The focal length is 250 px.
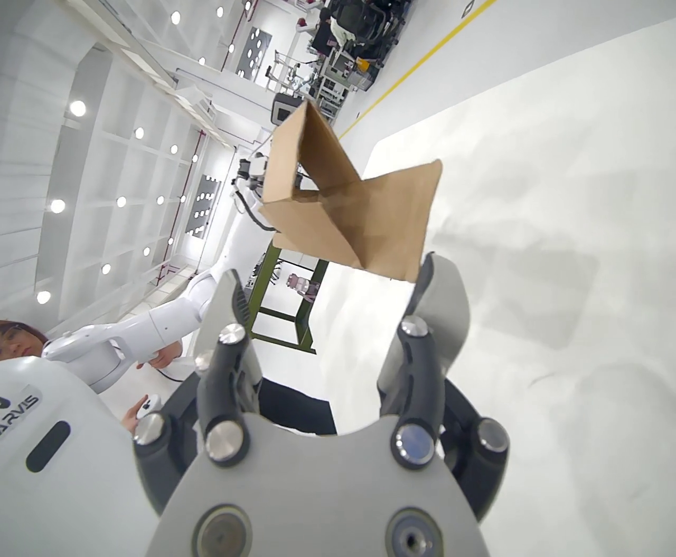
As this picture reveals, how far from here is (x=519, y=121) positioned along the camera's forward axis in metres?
0.271

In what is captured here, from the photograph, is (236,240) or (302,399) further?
(302,399)

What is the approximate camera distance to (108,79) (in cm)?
343.7

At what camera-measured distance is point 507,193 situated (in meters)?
0.261

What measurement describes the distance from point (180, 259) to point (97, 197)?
8.521ft

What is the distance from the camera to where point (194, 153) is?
20.743 feet

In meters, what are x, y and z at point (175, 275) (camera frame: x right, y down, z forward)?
(-4.147, 0.281, 6.339)

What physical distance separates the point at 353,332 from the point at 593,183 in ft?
1.361

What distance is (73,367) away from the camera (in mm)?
419

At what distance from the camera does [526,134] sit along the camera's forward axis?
25.8cm

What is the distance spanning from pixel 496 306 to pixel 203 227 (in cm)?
733.5

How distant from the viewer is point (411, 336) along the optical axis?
0.076m

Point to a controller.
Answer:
(148, 406)

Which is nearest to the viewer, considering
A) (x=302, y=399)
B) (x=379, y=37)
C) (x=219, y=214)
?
(x=302, y=399)

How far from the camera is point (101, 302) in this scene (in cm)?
500.1

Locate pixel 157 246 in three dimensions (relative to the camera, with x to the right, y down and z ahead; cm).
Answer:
(-457.7, -48.0, 627.2)

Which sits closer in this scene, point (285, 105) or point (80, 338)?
point (285, 105)

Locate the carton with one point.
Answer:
[358, 211]

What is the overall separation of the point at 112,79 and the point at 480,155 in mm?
5543
